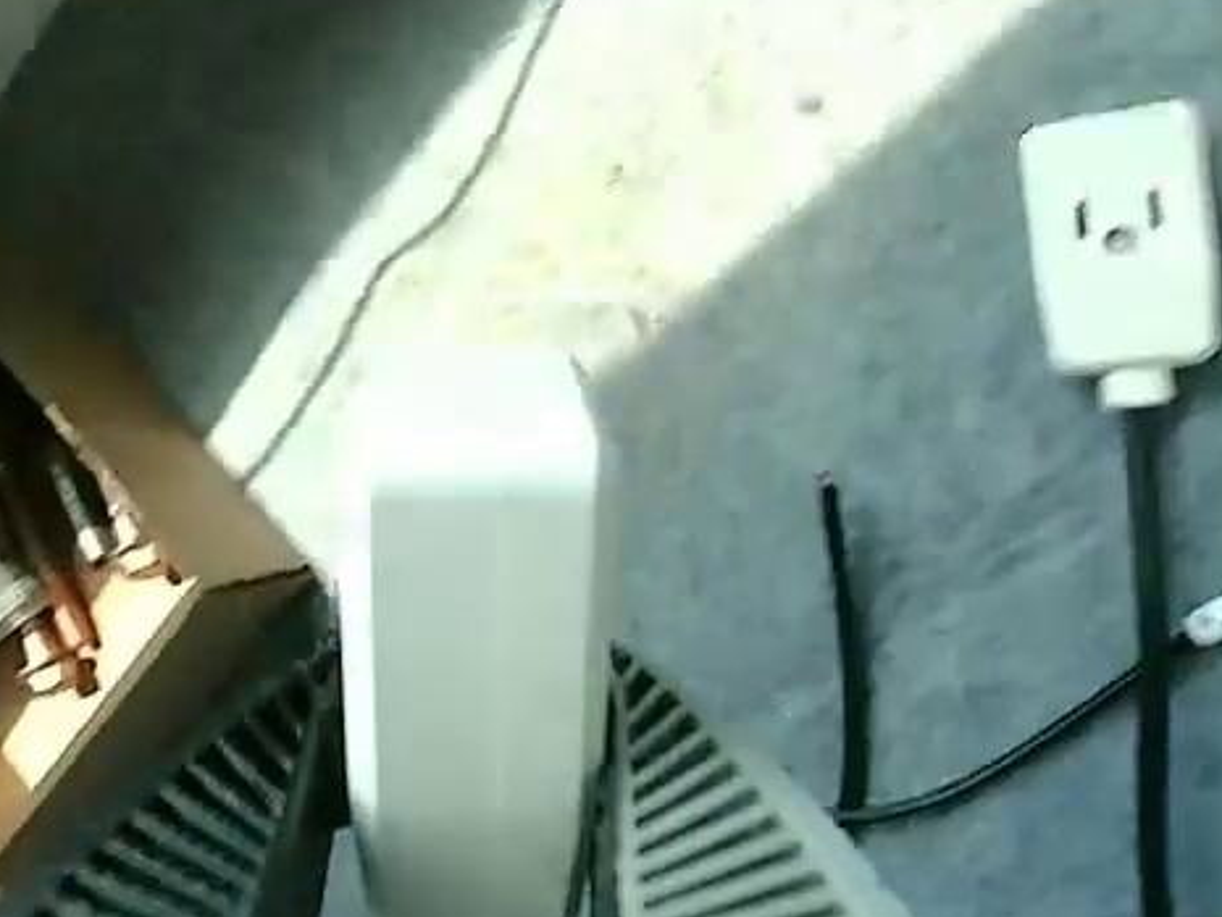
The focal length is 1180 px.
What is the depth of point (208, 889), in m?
0.092
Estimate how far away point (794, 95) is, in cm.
26.6
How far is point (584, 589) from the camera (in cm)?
9.9
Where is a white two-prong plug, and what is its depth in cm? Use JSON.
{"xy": [1123, 224], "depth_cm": 22.1}
